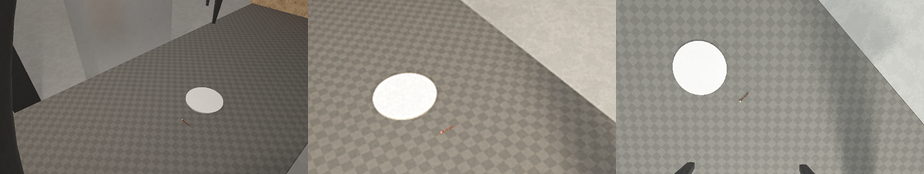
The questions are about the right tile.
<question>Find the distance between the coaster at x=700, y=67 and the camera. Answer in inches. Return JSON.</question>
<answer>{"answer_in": 16.1}</answer>
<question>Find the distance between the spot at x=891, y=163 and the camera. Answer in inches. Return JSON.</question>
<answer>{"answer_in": 19.0}</answer>
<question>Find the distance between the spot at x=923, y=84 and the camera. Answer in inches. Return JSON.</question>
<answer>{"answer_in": 53.3}</answer>
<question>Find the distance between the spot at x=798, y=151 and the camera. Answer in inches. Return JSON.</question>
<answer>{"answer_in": 18.1}</answer>
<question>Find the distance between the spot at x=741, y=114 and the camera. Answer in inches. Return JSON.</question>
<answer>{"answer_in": 17.2}</answer>
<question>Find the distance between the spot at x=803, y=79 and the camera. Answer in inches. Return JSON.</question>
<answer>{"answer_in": 17.1}</answer>
